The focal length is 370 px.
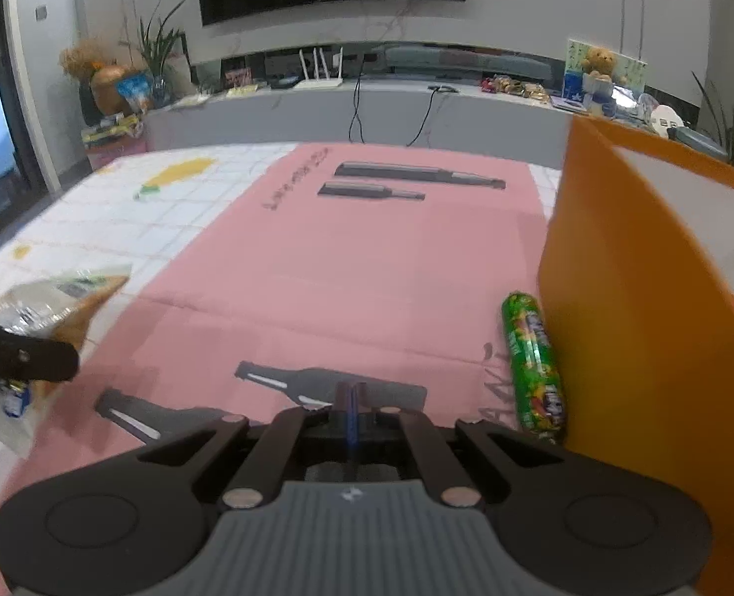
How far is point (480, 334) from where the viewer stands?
0.196m

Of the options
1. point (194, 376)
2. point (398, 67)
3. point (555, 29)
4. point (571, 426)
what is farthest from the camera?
point (398, 67)

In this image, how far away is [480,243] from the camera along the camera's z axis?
25.9cm

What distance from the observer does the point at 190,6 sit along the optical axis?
1.233 m

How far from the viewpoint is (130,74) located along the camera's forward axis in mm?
1408

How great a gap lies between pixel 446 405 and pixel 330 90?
138.5cm

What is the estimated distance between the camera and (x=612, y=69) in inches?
41.31

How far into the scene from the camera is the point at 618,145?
16.0 cm

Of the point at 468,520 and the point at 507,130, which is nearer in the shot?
the point at 468,520

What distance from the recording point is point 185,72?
4.802ft

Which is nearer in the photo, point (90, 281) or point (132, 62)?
point (90, 281)

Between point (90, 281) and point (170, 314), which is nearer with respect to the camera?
point (90, 281)

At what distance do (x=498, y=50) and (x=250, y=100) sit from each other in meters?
1.049

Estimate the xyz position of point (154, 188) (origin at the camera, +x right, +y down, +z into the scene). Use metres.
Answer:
(-0.256, -0.135, 0.384)

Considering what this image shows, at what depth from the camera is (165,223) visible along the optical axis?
31.1 cm

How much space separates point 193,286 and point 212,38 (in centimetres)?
180.5

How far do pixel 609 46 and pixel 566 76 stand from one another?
27.4cm

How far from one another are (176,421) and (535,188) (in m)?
0.354

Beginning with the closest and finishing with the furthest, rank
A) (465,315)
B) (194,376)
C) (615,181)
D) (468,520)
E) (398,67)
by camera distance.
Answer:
(468,520) < (615,181) < (194,376) < (465,315) < (398,67)

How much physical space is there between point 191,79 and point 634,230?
202.3cm

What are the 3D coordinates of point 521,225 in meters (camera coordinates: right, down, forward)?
(0.125, -0.058, 0.279)

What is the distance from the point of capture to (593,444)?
0.367 feet

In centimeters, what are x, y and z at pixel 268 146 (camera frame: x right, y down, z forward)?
(-12.7, -19.9, 44.7)
